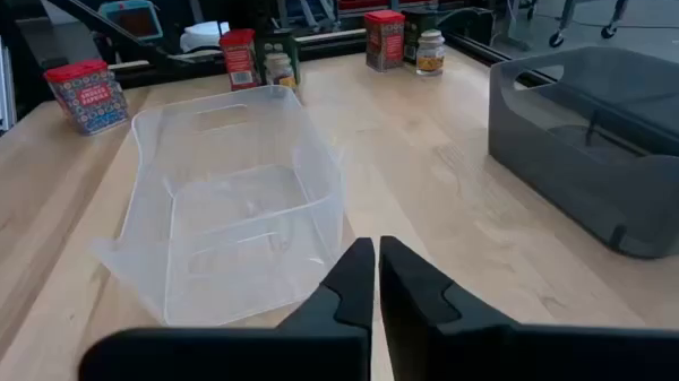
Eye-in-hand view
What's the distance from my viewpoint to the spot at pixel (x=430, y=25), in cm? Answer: Approximately 56.1 centimeters
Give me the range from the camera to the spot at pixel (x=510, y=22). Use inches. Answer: Approximately 152.5 inches
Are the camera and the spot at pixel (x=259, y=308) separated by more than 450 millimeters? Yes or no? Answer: No
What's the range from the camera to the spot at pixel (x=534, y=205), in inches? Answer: Approximately 11.8 inches
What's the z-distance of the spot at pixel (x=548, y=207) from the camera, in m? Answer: Approximately 0.295 meters
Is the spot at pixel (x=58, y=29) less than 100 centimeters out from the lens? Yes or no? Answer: Yes
